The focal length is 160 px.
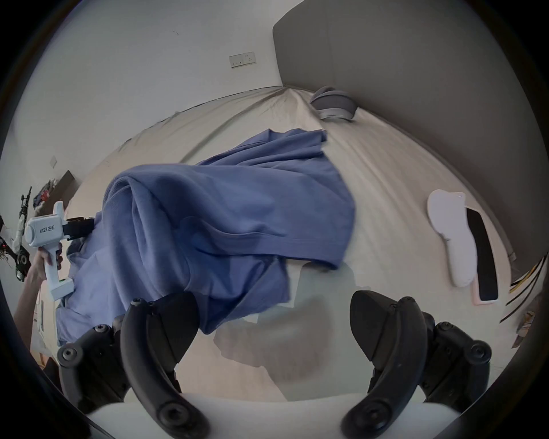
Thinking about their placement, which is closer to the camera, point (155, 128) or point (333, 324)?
point (333, 324)

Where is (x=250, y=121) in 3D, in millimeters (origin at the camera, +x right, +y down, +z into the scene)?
(-66, -276, 397)

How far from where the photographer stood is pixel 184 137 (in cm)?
43.3

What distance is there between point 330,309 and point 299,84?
985mm

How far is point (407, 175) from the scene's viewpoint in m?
0.193

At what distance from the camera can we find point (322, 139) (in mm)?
268

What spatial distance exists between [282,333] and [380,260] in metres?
0.110

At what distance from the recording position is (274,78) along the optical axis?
0.883 meters

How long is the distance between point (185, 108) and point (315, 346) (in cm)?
138.7

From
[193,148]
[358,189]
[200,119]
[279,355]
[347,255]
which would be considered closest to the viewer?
[279,355]

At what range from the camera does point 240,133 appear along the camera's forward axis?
0.347 metres

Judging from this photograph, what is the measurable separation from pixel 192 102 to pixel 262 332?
1345 mm

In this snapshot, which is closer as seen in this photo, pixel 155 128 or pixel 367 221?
pixel 367 221

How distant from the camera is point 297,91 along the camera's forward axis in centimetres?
64.8

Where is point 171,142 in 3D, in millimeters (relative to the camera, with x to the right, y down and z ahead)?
(-349, -260, 435)

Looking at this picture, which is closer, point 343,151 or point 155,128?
point 343,151

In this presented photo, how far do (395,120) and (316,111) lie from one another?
206 mm

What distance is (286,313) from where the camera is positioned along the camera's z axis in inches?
4.70

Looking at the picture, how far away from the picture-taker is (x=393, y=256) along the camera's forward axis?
13.0cm

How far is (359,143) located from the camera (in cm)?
25.7

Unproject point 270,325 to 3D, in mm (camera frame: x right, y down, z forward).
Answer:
(-3, 87, 115)

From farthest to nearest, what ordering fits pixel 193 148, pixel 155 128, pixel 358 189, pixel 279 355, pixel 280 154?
pixel 155 128
pixel 193 148
pixel 280 154
pixel 358 189
pixel 279 355

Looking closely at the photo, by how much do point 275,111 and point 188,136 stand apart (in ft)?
0.938
